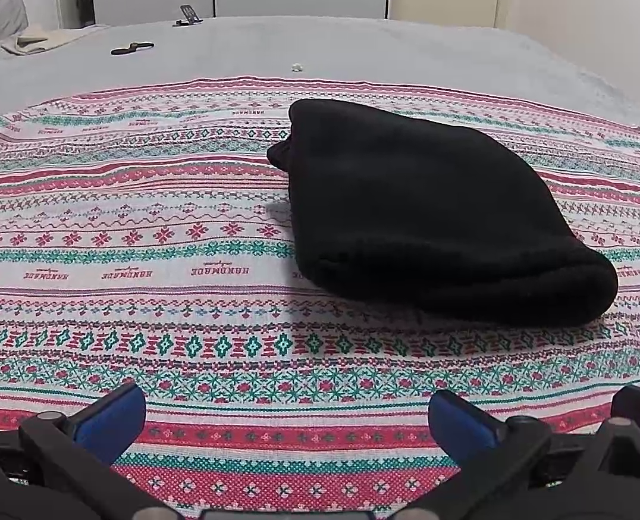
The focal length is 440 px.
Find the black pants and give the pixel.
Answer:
(424, 209)

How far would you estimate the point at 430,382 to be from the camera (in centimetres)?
23.1

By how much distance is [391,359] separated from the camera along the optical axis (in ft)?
0.795

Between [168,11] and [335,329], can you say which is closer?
[335,329]

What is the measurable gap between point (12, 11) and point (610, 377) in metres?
1.906

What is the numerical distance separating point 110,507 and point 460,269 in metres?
0.215

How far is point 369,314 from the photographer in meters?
0.265

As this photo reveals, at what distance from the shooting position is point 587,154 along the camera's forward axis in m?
0.503

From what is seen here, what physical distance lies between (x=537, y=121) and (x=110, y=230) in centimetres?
57.5

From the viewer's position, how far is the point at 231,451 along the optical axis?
0.194 metres

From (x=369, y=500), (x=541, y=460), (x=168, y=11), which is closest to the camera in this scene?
(x=541, y=460)

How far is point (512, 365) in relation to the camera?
9.45 inches

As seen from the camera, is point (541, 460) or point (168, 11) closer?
point (541, 460)

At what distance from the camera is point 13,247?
0.303 m

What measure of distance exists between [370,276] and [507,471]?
0.176m

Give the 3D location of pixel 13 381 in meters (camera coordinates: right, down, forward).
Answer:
(-0.179, 0.068, 0.208)

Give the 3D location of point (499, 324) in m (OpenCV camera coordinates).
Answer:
(0.110, 0.038, 0.256)

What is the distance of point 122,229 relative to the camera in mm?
328
